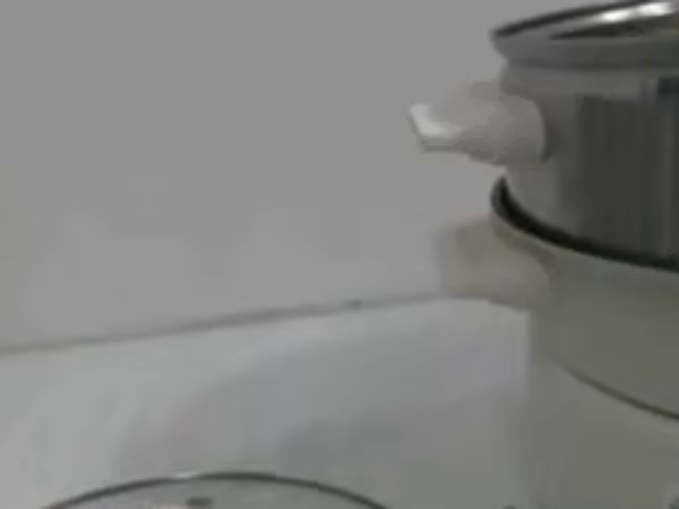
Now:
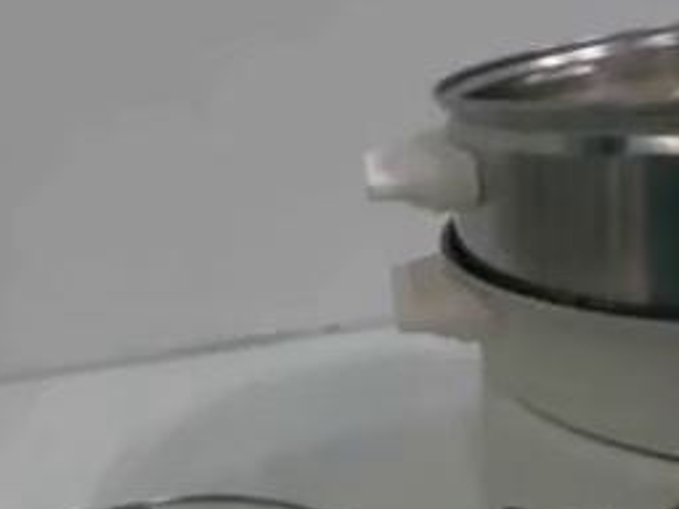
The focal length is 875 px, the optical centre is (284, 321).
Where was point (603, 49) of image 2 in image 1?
[671, 5]
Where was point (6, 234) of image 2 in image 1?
[17, 198]
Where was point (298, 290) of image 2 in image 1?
[320, 263]
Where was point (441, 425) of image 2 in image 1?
[474, 404]
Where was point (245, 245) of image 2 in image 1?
[266, 214]
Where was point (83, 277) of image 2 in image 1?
[96, 244]
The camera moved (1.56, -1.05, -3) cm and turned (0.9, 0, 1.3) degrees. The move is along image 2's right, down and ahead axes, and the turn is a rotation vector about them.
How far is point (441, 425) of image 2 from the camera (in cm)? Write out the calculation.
Same point in image 1: (474, 404)
Lens distortion: small
With the camera's turn undone = (474, 404) rotated by (-0.9, 0, -1.3) degrees = (476, 414)
Shift in x = 476 − 441 = 35 px
Pixels from centre = 476 − 284 = 192 px
Depth = (focal length × move right − pixels from centre × move ahead) / shift = (875 × 1.56 − 192 × (-3)) / 35 = (1365 − (-576)) / 35 = 1941 / 35 = 55.5 cm
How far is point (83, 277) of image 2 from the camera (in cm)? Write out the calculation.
Same point in image 1: (96, 244)
Lens distortion: small
With the camera's turn undone = (96, 244) rotated by (-0.9, 0, -1.3) degrees = (95, 262)
Shift in y = 262 − 277 = -15 px
Pixels from centre = 262 − 321 = -59 px
Depth = (focal length × move down − pixels from centre × move ahead) / shift = (875 × (-1.05) − (-59) × (-3)) / (-15) = (-918.75 − 177) / (-15) = -1095.75 / (-15) = 73.0 cm
